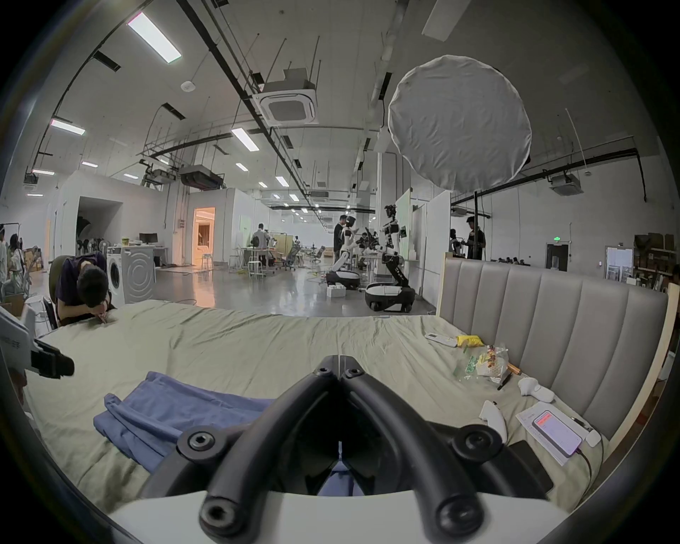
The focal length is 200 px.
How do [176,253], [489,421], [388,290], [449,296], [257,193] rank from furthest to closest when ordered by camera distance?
[257,193], [176,253], [388,290], [449,296], [489,421]

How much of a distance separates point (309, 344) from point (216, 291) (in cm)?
363.3

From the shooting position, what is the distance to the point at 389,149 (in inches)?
218.94

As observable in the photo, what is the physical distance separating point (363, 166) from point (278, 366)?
7.603m

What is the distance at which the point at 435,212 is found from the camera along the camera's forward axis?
2895 mm

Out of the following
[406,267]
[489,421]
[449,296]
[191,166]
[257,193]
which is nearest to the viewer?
[489,421]

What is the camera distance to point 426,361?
2.019ft

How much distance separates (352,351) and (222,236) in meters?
7.334

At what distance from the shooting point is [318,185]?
25.204ft

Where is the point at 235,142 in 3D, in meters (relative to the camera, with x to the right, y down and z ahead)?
(-3.592, -4.448, 5.370)

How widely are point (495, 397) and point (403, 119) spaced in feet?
4.437

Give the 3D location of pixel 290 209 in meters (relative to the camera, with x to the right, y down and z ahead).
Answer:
(-1.877, -2.373, 7.166)

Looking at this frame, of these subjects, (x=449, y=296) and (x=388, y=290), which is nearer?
(x=449, y=296)

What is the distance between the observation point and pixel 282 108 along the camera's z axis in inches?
102.29

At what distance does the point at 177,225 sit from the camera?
570.1cm

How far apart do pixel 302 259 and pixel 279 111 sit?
4825mm

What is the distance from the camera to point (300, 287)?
439.2cm

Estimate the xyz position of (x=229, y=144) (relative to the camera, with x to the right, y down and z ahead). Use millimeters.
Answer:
(-3879, -4480, 5432)

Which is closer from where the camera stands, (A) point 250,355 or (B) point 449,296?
(A) point 250,355

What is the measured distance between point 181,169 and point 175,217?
5.838ft

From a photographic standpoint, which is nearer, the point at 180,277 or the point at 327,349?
the point at 327,349

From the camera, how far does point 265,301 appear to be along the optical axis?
10.525 ft

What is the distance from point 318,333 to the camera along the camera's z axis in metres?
0.852
